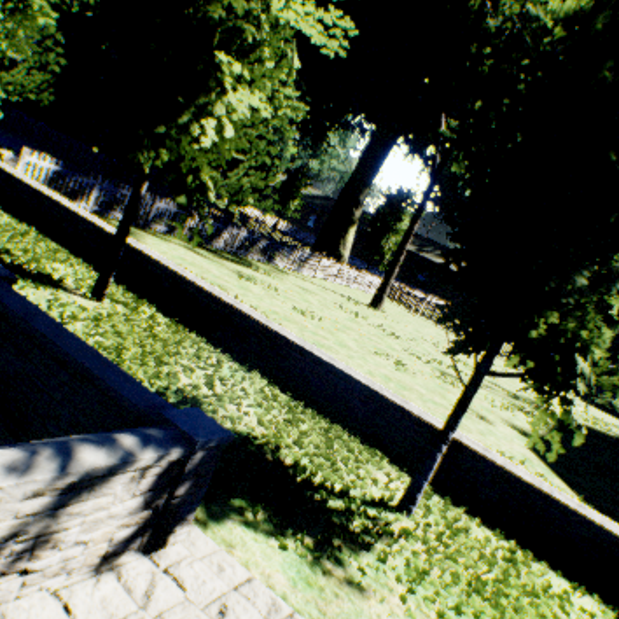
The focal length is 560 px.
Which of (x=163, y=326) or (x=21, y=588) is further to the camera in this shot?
(x=163, y=326)

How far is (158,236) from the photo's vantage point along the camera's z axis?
20797 millimetres

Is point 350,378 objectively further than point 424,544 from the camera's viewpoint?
Yes

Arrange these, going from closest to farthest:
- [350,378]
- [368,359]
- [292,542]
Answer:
1. [292,542]
2. [350,378]
3. [368,359]

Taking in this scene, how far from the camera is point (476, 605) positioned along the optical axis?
545cm

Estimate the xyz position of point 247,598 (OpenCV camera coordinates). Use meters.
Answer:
(-0.49, 2.30, 4.30)

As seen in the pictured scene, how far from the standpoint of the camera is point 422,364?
19.3m

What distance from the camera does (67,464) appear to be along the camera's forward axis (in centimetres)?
334

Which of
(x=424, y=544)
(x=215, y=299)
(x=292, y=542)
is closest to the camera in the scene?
(x=292, y=542)

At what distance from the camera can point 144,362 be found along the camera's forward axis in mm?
8184

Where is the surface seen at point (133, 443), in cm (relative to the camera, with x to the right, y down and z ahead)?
(-119, 93, 384)

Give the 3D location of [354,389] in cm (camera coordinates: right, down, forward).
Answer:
(79, 141, 957)

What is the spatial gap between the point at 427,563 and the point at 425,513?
1330 millimetres

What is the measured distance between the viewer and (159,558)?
4346mm

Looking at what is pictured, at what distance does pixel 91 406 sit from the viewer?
4844 millimetres

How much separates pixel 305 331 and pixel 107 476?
12.3m

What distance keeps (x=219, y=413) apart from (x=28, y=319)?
118 inches

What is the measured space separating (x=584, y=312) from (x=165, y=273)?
8814 millimetres

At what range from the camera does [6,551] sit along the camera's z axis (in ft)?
10.6

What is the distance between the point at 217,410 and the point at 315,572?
3.06m

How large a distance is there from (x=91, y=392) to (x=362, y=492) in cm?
380

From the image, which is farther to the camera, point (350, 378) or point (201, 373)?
point (350, 378)

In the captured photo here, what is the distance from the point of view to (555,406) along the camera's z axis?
2441 centimetres
